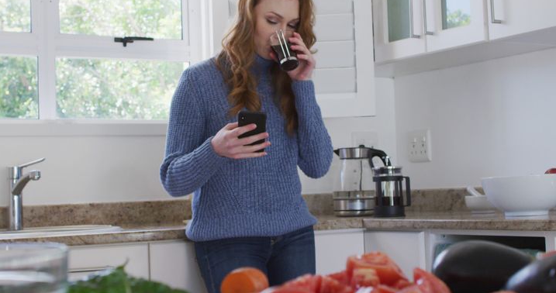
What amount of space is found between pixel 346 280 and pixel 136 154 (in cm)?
239

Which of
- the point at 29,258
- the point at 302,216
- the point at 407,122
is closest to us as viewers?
the point at 29,258

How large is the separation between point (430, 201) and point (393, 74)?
56cm

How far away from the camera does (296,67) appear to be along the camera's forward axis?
2.37 metres

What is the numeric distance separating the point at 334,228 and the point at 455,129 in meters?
0.83

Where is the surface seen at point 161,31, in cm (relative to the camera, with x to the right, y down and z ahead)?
(-47, -47, 333)

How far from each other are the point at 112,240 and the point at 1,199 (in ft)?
2.42

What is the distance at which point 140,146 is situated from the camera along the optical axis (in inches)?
124

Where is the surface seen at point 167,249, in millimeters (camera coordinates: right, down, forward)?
(-334, 313, 2494)

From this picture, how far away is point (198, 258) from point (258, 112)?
54 cm

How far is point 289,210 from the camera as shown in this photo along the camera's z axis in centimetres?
240

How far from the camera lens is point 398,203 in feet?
9.46

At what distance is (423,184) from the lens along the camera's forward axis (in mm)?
3390

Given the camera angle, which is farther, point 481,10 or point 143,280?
point 481,10

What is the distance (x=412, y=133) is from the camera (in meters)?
3.45

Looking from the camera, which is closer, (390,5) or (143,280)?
(143,280)

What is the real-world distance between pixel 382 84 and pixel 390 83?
44 millimetres

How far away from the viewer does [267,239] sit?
7.80 feet

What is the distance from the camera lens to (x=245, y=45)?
2.44 m

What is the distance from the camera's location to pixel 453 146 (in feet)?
10.7

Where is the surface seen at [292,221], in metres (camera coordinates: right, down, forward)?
(0.04, 0.22, 2.39)

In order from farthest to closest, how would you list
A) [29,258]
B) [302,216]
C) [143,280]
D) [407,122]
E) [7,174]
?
[407,122]
[7,174]
[302,216]
[143,280]
[29,258]

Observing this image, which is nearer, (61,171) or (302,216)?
(302,216)
